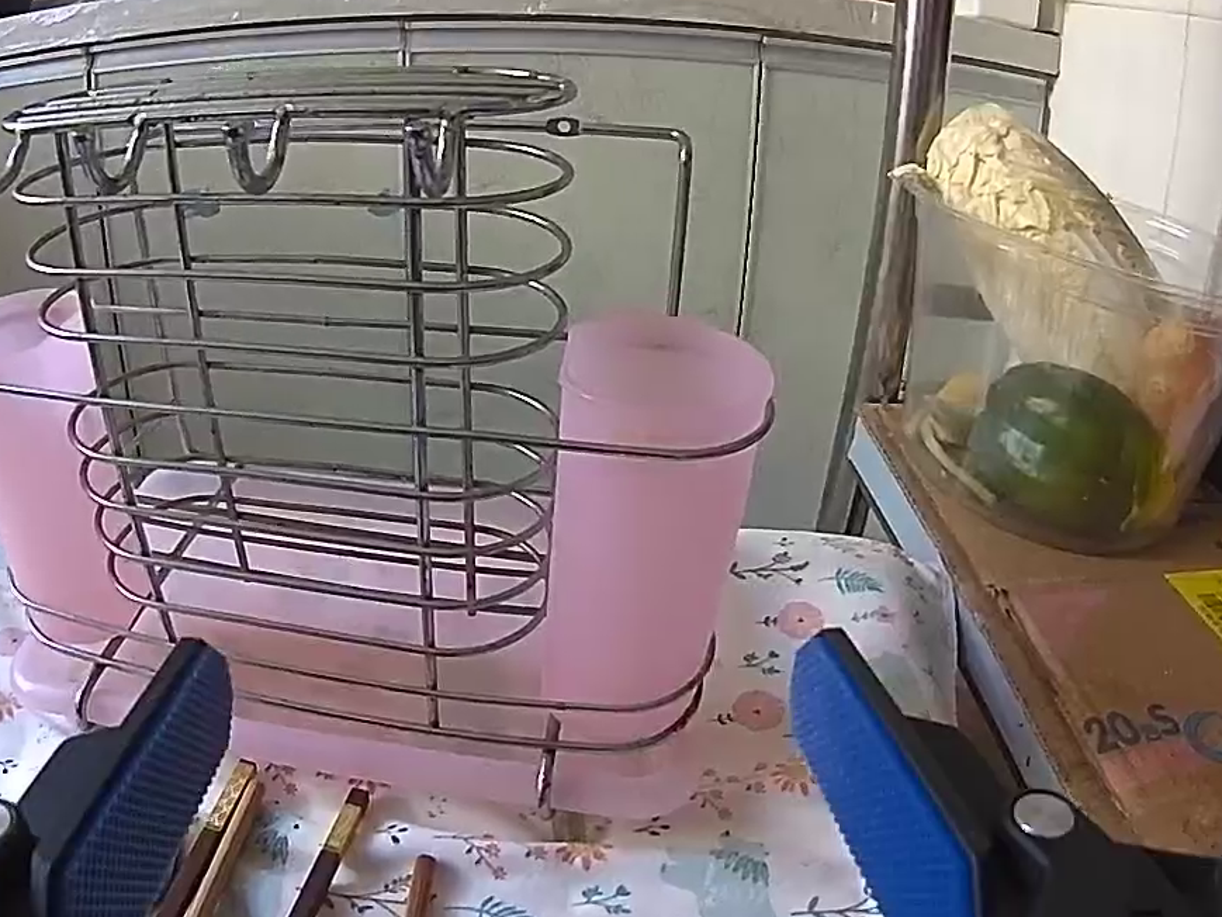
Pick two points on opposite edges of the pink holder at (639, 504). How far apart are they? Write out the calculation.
True size ≈ 5.1 cm
Edge pixels: (552, 521), (737, 536)
Apparent size = √((737 - 552)² + (536 - 521)²) = 186 px
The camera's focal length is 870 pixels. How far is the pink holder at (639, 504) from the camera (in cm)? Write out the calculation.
Depth = focal length × true size / apparent size = 870 × 5.1 / 186 = 23.9 cm
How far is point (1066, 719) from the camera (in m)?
0.28
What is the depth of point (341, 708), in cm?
28.3
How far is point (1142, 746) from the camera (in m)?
0.25
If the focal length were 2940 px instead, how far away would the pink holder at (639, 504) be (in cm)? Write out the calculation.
Depth = focal length × true size / apparent size = 2940 × 5.1 / 186 = 80.6 cm
